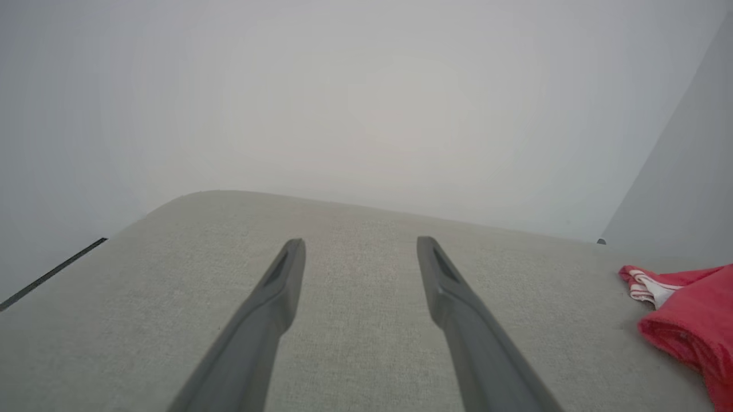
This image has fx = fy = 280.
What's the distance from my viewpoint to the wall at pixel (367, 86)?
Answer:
Around 565 mm.
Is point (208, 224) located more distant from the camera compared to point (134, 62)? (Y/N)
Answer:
N.
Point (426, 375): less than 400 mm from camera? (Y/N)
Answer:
Y.
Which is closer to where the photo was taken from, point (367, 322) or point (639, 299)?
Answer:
Point (367, 322).
